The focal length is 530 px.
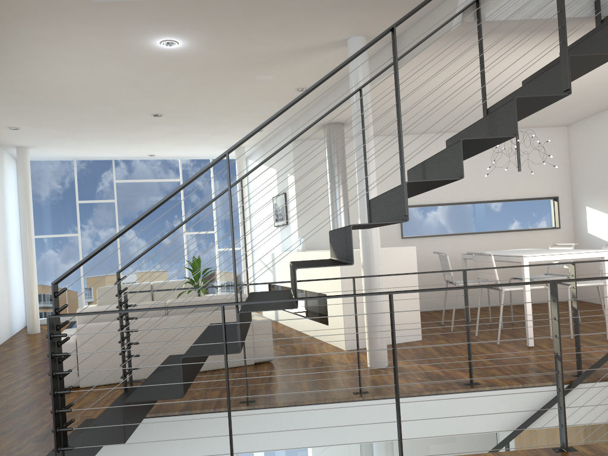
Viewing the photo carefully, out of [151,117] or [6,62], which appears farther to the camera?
[151,117]

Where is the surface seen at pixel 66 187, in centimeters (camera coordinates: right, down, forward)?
(-356, -81, 788)

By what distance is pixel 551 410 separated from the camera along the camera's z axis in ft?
10.4

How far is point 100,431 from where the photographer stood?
2.31m

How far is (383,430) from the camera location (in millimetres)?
3123

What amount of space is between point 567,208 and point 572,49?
4.49 meters

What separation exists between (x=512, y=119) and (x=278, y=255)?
165 inches

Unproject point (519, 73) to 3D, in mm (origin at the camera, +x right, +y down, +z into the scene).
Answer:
(1745, -1366, 4268)

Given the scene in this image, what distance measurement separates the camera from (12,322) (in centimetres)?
673

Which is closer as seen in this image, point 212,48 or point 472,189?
point 212,48

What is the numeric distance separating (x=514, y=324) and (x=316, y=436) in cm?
293

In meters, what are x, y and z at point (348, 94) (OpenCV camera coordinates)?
(0.40, -1.35, 4.82)

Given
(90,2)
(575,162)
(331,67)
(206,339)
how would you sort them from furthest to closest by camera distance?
1. (575,162)
2. (331,67)
3. (90,2)
4. (206,339)

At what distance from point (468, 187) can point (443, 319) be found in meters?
1.95

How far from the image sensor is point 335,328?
15.3 feet

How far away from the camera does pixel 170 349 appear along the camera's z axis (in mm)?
3947

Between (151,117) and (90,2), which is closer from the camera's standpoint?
(90,2)

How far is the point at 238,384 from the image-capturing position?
3592mm

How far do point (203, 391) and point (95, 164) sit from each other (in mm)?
5632

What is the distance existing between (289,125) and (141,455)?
445cm

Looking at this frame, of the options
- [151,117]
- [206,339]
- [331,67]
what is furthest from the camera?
[151,117]

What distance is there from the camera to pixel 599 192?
6.07 m

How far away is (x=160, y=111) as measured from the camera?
18.1ft
